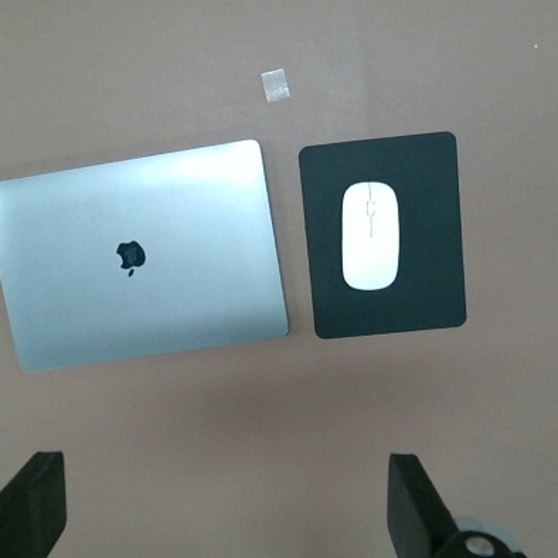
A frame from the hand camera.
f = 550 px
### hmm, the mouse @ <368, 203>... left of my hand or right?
right

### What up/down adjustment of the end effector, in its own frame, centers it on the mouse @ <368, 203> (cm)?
8.5 centimetres up

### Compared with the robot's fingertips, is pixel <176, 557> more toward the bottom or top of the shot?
bottom

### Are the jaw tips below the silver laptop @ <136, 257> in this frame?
yes

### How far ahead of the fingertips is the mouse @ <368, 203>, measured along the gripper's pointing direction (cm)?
42.1 centimetres

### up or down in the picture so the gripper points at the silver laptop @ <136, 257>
up

